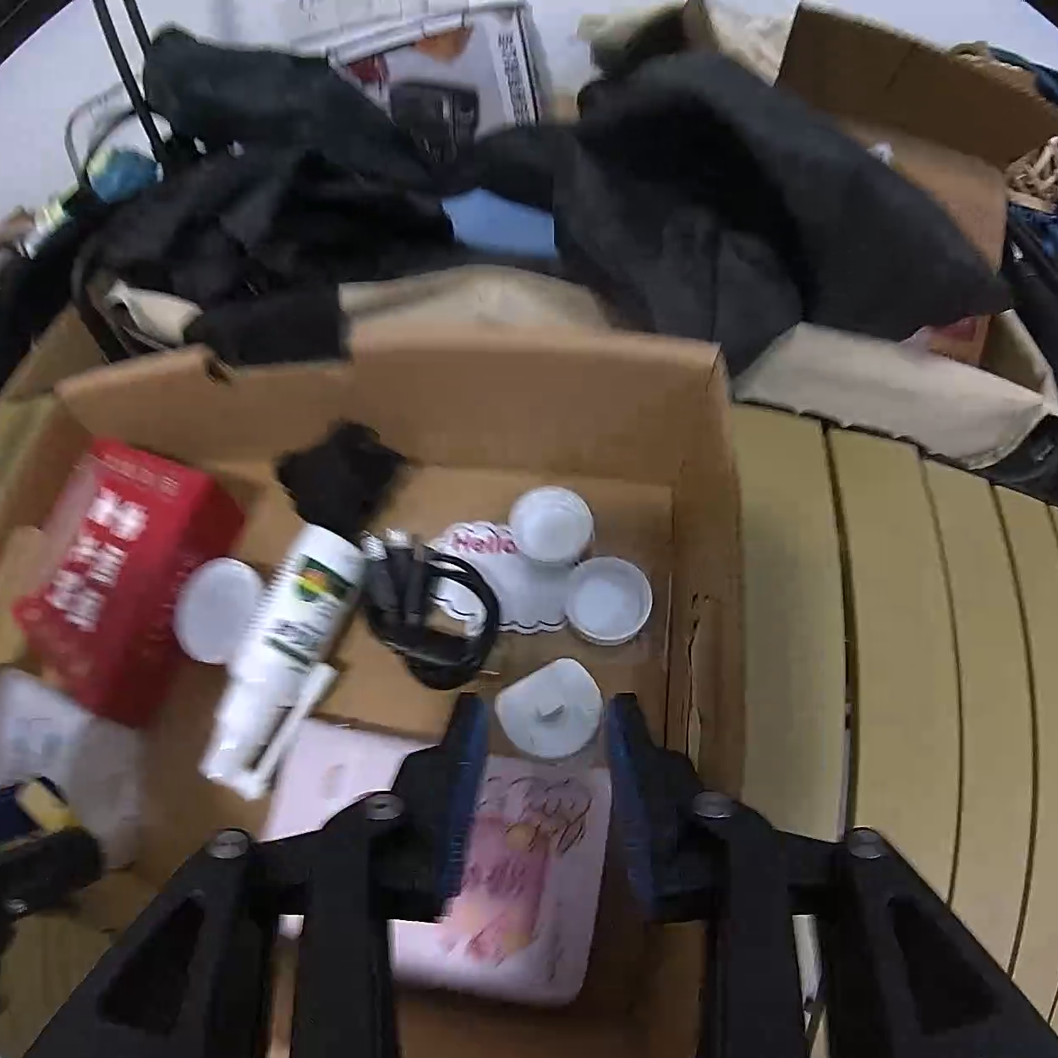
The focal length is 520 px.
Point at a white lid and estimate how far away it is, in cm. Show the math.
Position in the image: (548, 711)
Edge pixels: (509, 739), (597, 687)
Apparent size = sqrt((597 - 509)**2 + (739 - 687)**2) = 102 px
True size ~ 3.2 cm
Depth = focal length * true size / apparent size = 520 * 3.2 / 102 = 16.3 cm
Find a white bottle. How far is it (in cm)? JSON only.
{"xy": [304, 608], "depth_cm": 15.6}
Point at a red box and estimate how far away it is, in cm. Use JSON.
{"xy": [134, 521], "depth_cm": 16.4}
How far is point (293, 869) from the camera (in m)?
0.07
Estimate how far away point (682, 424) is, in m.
0.16
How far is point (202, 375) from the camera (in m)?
0.16
